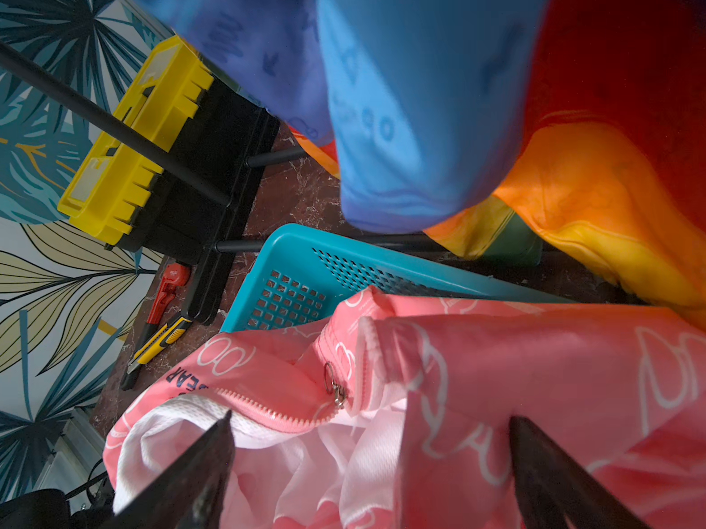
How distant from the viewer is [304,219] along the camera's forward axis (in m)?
0.48

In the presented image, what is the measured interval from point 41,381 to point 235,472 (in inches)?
24.66

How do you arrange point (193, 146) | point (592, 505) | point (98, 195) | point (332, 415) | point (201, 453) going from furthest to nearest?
point (193, 146), point (98, 195), point (332, 415), point (201, 453), point (592, 505)

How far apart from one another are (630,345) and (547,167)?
0.263 feet

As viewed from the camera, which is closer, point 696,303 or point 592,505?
point 592,505

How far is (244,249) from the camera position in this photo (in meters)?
0.48

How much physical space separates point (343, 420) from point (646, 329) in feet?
0.50

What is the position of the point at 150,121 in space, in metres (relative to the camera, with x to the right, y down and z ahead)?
(-0.309, -0.206, 0.480)

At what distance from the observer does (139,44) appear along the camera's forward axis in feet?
2.12

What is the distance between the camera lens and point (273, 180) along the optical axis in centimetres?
55.5

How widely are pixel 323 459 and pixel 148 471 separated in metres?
0.10

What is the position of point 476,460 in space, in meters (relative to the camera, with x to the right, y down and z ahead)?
(0.037, 0.055, 0.089)

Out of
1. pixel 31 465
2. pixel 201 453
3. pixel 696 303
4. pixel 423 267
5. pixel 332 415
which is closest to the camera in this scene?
pixel 201 453

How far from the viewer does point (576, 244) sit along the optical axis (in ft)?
0.50

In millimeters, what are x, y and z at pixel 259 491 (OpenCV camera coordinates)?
(-61, 139, 203)

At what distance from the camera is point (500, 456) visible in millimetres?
90

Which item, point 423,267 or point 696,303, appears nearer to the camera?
point 696,303

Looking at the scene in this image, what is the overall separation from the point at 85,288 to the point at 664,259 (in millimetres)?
821

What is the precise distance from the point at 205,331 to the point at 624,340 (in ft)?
1.73

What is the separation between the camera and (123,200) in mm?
461

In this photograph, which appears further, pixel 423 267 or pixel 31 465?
pixel 31 465

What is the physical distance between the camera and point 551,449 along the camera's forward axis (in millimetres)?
75

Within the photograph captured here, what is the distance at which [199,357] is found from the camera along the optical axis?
0.22 m
